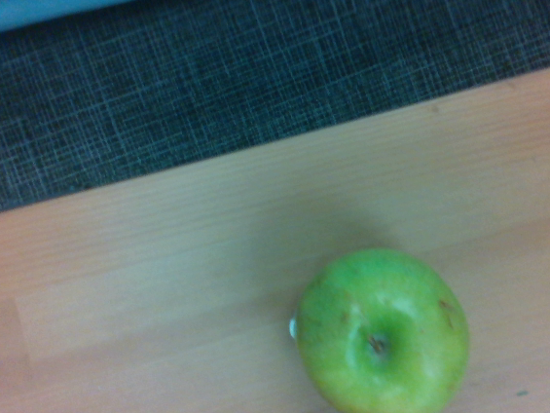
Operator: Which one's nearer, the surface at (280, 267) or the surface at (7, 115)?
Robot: surface at (280, 267)
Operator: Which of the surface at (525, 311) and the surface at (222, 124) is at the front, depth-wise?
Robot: surface at (525, 311)
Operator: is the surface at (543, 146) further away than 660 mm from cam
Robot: No
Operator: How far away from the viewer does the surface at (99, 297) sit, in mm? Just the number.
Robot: 282
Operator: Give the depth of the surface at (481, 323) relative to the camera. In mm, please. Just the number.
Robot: 282
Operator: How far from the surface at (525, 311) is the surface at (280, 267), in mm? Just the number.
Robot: 118
